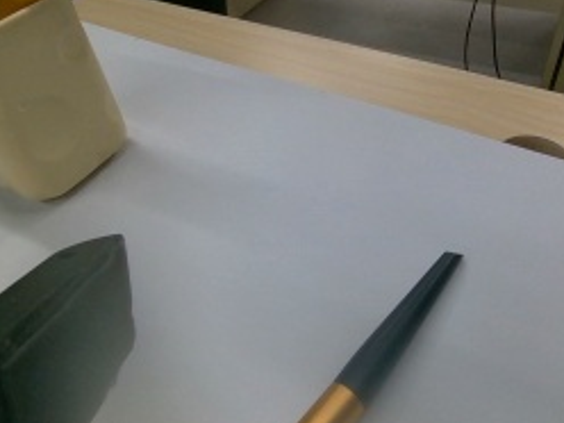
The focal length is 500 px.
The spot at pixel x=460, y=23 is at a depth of 56 inches.
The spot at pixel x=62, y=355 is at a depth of 3 inches.
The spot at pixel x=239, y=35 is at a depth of 19 inches.
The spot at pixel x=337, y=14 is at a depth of 63 inches.
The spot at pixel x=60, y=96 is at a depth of 11 inches.
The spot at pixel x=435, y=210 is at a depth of 11 inches.
